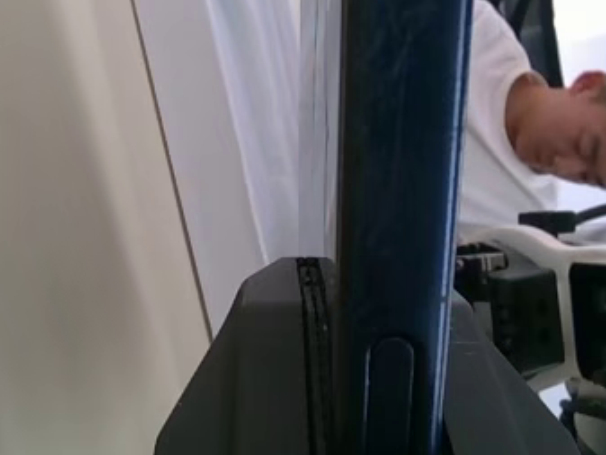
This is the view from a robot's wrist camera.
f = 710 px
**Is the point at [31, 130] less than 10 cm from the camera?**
No.

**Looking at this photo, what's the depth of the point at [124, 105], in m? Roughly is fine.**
Estimated at 0.23 m.

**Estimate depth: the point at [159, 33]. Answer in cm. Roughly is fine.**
Somewhere near 25 cm.

